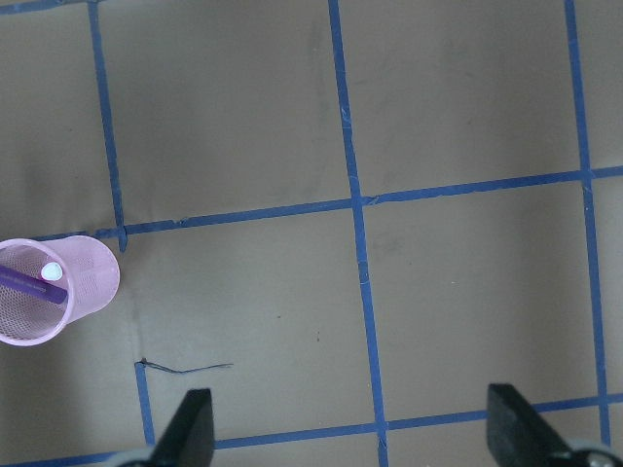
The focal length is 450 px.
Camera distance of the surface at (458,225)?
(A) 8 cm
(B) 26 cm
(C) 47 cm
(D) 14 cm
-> C
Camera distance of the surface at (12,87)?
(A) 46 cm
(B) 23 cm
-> A
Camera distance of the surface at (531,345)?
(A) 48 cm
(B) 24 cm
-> A
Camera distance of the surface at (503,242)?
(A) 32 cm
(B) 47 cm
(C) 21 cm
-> B
